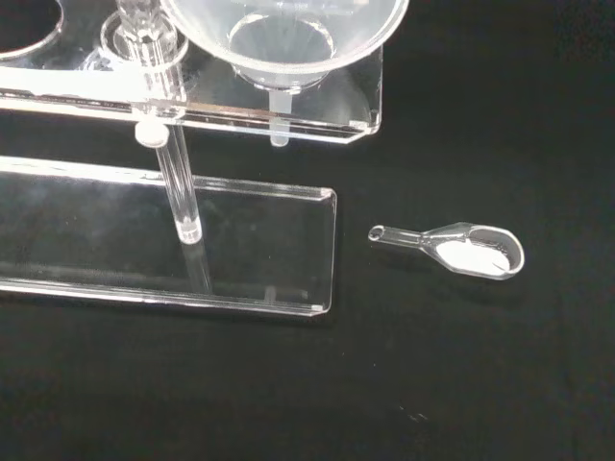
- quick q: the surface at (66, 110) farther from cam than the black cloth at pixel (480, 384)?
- no
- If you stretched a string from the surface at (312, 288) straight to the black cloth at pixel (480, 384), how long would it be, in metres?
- Around 0.123 m.
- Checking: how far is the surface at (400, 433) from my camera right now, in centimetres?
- 35.7 cm from the camera.
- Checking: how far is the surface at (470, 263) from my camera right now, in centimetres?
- It's 40.6 cm away.
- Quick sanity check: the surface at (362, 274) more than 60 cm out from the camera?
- no
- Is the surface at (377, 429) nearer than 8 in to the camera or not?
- no
